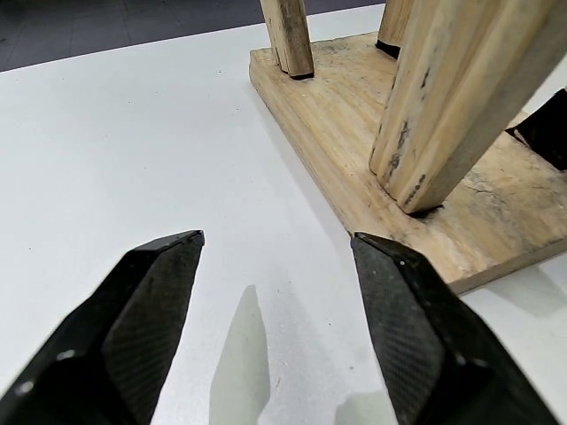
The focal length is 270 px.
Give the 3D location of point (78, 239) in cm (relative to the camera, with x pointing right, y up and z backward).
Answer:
(-11.8, -0.7, -15.4)

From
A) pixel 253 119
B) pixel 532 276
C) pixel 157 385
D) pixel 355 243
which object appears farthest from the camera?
pixel 253 119

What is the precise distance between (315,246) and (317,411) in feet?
0.25

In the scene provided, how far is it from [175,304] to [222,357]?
0.05 metres

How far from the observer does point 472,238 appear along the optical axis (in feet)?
0.41

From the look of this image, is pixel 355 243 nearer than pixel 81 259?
Yes

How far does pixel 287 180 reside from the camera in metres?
0.18

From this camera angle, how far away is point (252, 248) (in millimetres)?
150

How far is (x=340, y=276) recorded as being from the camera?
5.47 inches

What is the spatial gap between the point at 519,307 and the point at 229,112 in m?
0.23

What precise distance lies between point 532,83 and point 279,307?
12.7 cm

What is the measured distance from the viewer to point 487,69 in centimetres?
8.2

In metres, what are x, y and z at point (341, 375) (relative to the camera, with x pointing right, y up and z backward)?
(0.024, -0.063, -0.113)

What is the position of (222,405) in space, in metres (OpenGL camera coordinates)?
(-0.024, -0.070, -0.106)

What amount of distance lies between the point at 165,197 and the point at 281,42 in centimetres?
14.5

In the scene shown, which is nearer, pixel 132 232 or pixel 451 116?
pixel 451 116

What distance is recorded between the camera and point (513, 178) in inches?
5.83

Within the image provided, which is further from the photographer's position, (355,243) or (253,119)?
(253,119)

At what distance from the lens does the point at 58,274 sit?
0.465 feet

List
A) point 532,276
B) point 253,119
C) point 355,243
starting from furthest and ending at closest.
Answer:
1. point 253,119
2. point 532,276
3. point 355,243

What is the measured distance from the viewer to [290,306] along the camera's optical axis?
13.1 cm

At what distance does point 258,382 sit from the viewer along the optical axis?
111 millimetres

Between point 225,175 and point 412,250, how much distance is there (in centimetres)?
14.0
